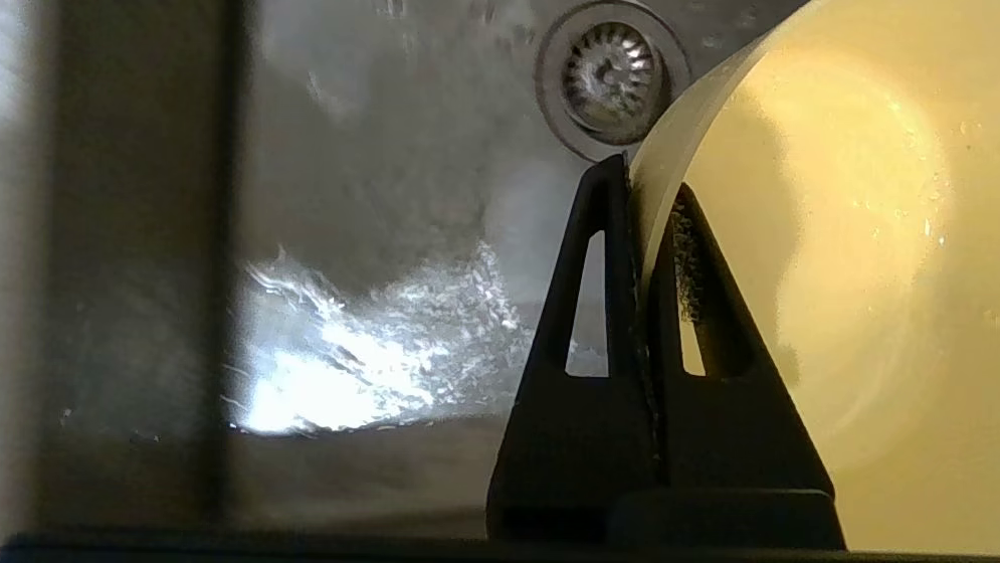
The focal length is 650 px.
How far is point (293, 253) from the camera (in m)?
0.35
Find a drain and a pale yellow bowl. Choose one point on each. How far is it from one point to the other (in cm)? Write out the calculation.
Drain: at (610, 61), depth ≈ 41.4 cm
Pale yellow bowl: at (919, 149), depth ≈ 16.6 cm
Gap in the image plane ≈ 10.0 cm
Depth gap = 41.4 − 16.6 = 24.8 cm
Total distance = √(gap in the image plane² + depth gap²) = √(10.0² + 24.8²) = 26.7 cm
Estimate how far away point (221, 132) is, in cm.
32.2
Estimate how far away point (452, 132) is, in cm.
38.2
